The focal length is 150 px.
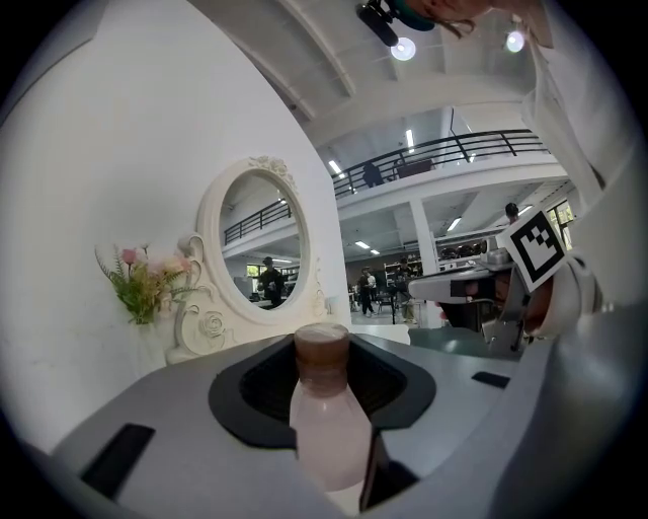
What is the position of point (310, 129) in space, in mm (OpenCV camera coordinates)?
(-360, -3914, 3736)

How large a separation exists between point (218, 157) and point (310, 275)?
0.60 metres

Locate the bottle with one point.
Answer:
[329, 420]

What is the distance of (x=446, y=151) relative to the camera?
241.7 cm

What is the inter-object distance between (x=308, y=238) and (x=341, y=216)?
2.70 metres

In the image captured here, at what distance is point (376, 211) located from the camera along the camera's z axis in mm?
2929

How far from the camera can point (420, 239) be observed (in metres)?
2.39

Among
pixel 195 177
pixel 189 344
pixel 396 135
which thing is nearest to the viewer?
pixel 189 344

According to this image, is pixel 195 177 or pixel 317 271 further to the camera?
pixel 317 271

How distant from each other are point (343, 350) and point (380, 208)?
10.344 feet

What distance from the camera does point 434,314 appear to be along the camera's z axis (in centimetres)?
219.5

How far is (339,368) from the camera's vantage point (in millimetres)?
84

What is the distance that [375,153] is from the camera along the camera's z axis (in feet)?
13.71

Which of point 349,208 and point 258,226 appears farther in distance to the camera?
point 349,208

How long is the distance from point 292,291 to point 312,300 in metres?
0.11

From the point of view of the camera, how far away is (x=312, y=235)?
2.619 ft

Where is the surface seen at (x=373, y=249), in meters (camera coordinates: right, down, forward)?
(1.708, -0.351, 4.999)

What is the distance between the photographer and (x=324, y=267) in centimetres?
87.9
